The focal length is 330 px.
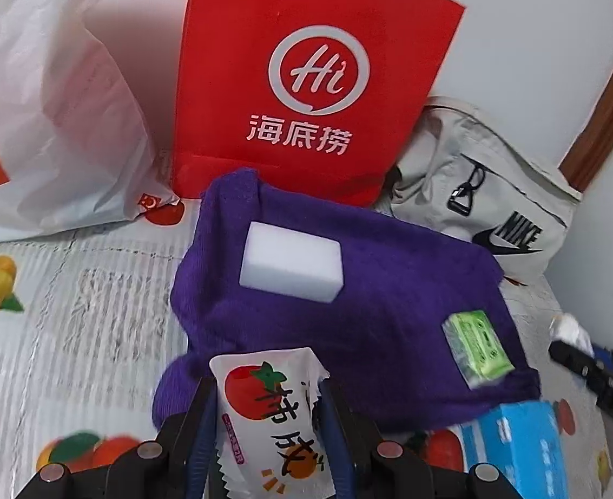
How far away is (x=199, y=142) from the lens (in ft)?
0.93

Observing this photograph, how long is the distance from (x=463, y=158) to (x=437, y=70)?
11.5 cm

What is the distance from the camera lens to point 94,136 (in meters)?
0.20

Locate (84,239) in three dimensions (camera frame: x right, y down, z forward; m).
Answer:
(-0.194, -0.016, 0.247)

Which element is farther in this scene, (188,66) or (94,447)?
(188,66)

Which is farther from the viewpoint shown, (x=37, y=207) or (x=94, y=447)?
(x=37, y=207)

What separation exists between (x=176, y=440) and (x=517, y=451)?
247 mm

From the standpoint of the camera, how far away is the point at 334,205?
32.8 cm

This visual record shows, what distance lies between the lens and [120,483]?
0.166 feet

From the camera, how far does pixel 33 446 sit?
0.419 ft

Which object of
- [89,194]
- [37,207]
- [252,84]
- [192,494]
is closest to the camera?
[192,494]

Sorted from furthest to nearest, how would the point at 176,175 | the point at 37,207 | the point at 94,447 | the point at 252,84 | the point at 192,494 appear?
the point at 176,175 > the point at 252,84 > the point at 37,207 > the point at 94,447 > the point at 192,494

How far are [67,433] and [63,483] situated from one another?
146 mm

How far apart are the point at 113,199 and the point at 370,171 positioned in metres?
0.25

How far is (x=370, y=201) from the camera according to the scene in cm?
38.0

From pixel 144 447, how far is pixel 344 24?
0.29 metres

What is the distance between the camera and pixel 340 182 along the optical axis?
344mm

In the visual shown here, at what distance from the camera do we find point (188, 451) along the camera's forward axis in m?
0.07

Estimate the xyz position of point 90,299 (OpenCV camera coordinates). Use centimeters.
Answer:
(-16.4, 3.3, 21.3)

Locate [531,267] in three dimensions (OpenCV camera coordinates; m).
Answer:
(0.344, 0.012, 0.425)

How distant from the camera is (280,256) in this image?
26.0cm

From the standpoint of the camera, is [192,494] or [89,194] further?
[89,194]

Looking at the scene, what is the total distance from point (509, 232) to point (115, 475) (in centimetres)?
45.0
